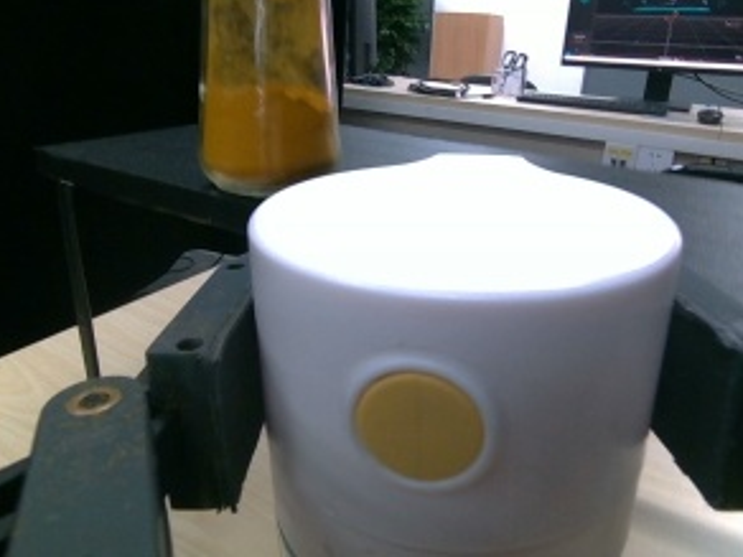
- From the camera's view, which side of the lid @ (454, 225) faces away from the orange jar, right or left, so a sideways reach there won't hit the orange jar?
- right
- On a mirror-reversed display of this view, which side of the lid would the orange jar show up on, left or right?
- right
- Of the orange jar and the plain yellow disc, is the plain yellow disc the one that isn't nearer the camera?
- no
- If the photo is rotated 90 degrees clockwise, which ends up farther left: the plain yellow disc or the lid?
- the plain yellow disc
